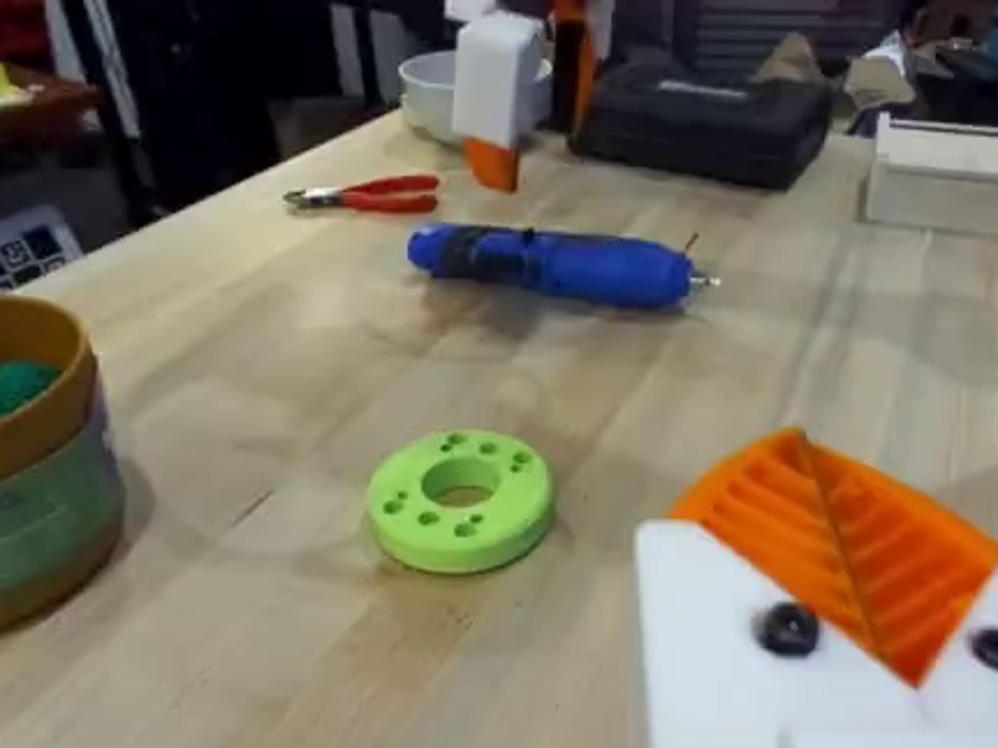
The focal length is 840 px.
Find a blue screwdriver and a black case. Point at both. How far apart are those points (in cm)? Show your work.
Blue screwdriver: at (610, 269), depth ≈ 56.9 cm
Black case: at (737, 135), depth ≈ 75.9 cm
Difference in the image plane ≈ 19.6 cm
Depth difference = 75.9 − 56.9 = 19.0 cm
Total distance = √(difference in the image plane² + depth difference²) = √(19.6² + 19.0²) = 27.3 cm
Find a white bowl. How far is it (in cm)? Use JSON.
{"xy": [429, 70], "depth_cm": 85.9}
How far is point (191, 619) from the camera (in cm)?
36.4
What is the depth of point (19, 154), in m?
3.23
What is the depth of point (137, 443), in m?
0.46
